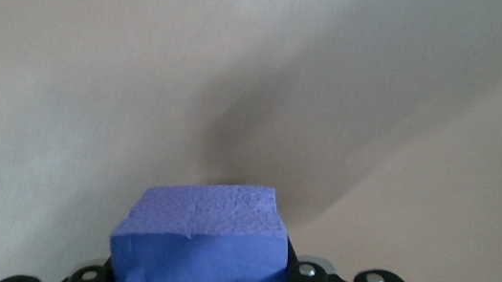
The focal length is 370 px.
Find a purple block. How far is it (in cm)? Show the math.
Pixel: (199, 251)
Edge pixels: (112, 256), (287, 256)
Size in the image = 287 - 112 = 175 px
Physical size ~ 5.5 cm
Depth = focal length * physical size / size in the image = 370 * 5.5 / 175 = 11.6 cm
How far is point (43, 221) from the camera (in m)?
0.213
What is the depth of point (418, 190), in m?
0.218
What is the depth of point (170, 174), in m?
0.211
